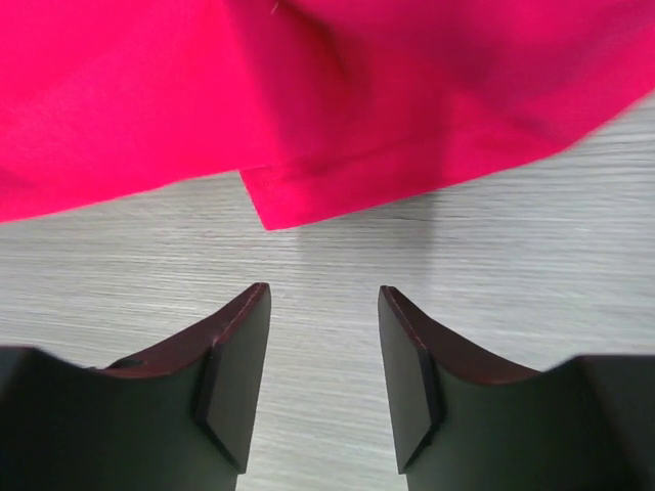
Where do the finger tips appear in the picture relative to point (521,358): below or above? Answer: above
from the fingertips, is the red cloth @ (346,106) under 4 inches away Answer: yep
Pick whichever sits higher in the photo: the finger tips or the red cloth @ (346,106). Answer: the red cloth @ (346,106)
